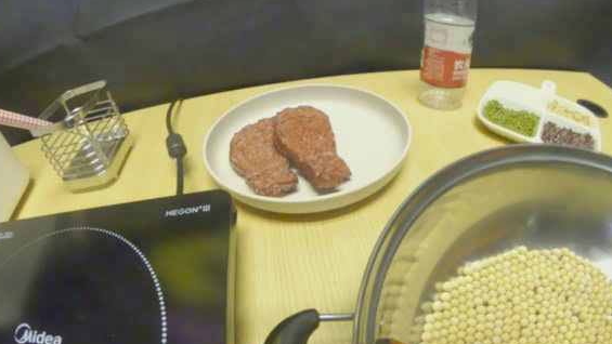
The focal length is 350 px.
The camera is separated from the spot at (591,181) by 19.4cm.
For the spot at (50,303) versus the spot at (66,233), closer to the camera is the spot at (50,303).
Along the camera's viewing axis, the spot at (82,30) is 39.0cm out.
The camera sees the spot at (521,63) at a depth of 49.9cm.
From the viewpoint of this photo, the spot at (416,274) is 19.2cm away.
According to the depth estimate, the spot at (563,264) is 20.1cm from the camera.
